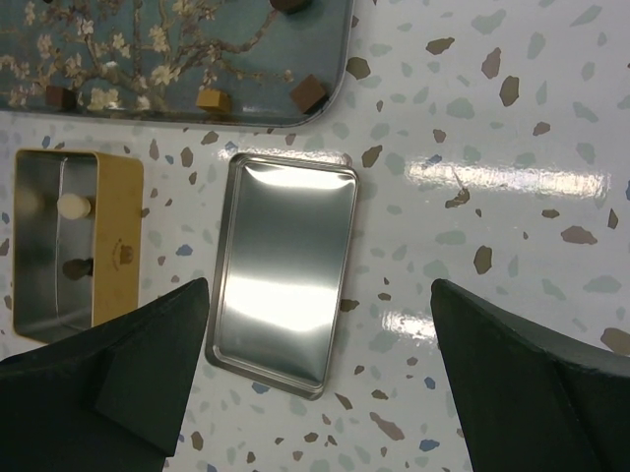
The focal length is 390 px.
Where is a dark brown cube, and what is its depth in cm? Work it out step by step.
Location: (309, 93)
Opposite edges: (297, 104), (321, 84)
Span in the image = sqrt((321 - 297)^2 + (104 - 84)^2) = 31 px
Real span: about 2.4 cm
Distance = focal length * real span / span in the image = 390 * 2.4 / 31 = 30.2 cm
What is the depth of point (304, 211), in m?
0.323
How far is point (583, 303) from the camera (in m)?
0.257
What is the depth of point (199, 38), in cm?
34.5
